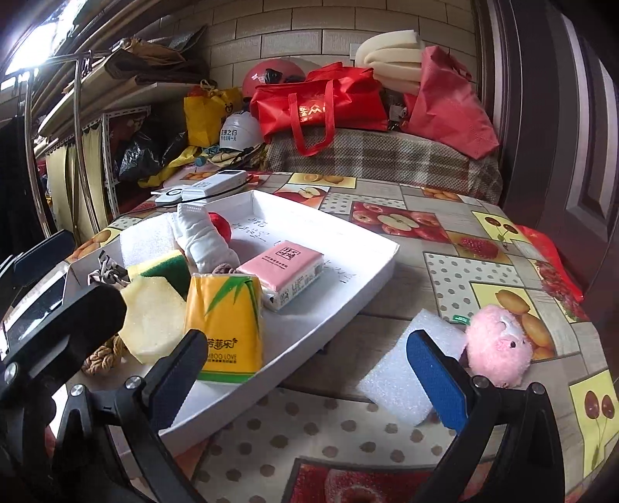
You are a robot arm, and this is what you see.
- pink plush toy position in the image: column 497, row 346
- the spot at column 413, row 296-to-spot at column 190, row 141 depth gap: 57.6 cm.
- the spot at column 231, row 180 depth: 44.8 cm.
